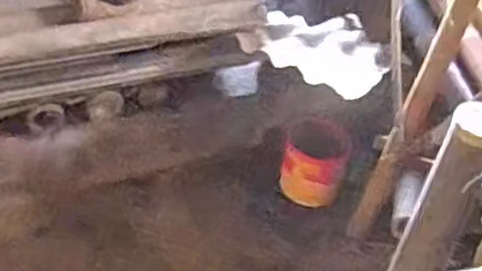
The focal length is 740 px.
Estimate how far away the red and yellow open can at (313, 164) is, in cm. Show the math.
Endpoints: (313, 119), (313, 209)
True span ~ 21.3 cm
Span in pixels = 209 - 119 = 90 px
Distance = focal length * true span / span in pixels = 740 * 21.3 / 90 = 175.1 cm
